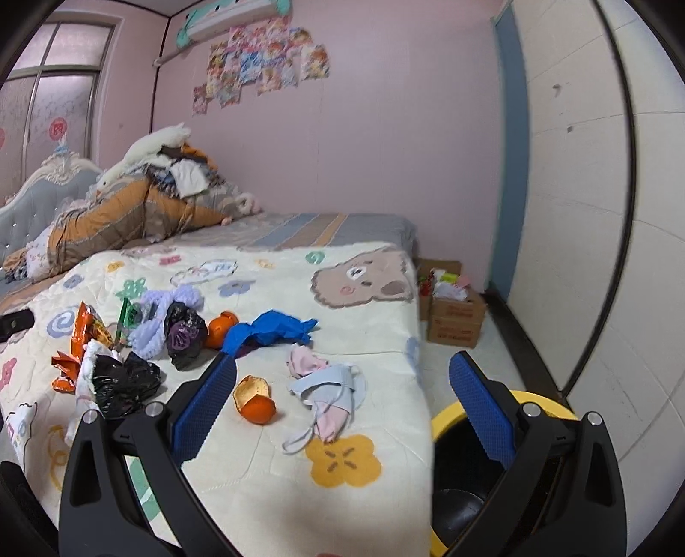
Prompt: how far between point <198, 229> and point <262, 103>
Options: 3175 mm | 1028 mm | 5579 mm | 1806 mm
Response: 1028 mm

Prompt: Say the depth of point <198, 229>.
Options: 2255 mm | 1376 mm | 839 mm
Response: 1376 mm

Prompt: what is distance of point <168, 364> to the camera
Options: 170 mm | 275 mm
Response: 275 mm

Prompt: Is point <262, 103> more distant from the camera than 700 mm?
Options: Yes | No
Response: Yes

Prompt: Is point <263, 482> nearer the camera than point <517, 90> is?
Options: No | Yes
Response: Yes

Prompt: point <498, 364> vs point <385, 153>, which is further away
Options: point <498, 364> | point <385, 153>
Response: point <385, 153>

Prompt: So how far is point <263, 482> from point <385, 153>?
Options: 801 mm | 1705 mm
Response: 1705 mm

